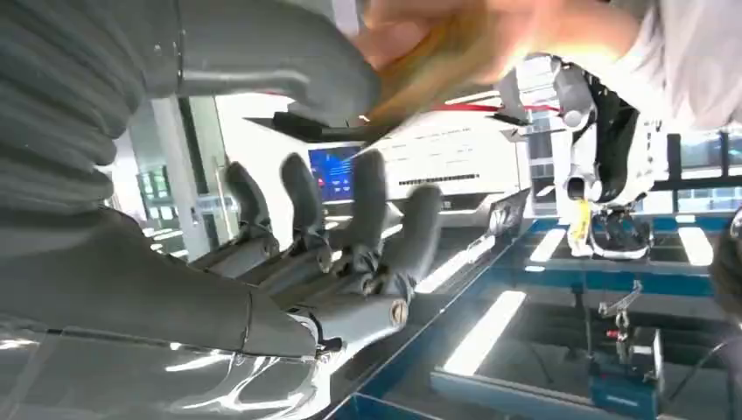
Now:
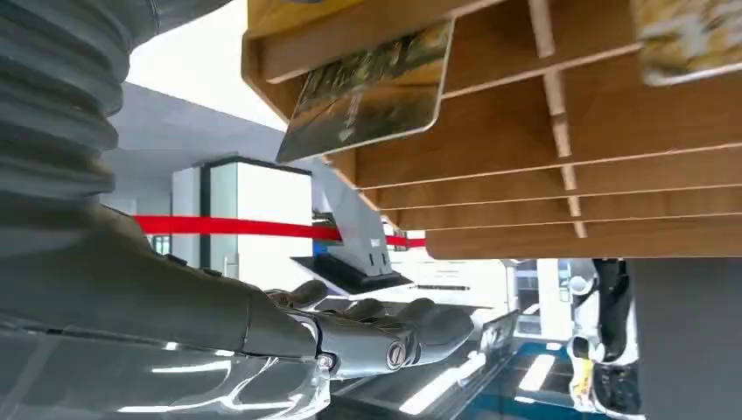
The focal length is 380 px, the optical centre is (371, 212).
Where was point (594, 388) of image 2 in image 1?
[592, 231]
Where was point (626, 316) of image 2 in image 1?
[627, 150]
